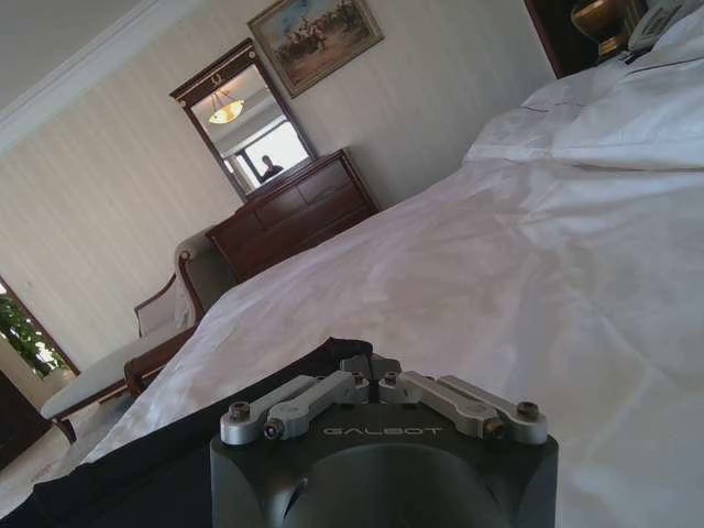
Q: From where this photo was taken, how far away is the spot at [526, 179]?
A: Approximately 32.3 inches
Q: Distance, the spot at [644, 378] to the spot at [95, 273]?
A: Approximately 163.5 inches
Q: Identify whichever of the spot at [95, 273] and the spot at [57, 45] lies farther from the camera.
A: The spot at [95, 273]
